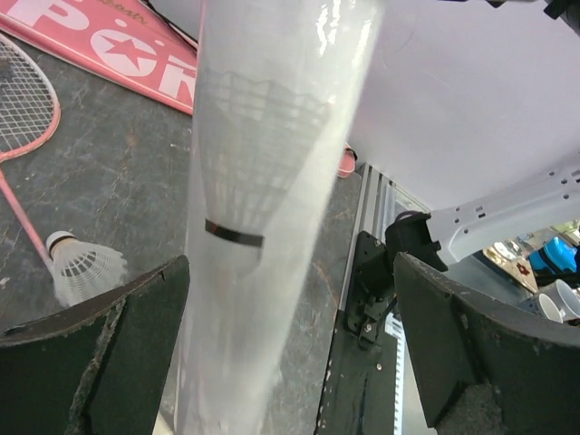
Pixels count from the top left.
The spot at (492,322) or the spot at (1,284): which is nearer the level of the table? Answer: The spot at (1,284).
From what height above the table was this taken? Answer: 15 inches.
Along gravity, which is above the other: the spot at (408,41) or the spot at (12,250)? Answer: The spot at (408,41).
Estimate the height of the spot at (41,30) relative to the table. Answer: 1 inch.
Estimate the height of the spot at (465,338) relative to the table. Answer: 13 inches.
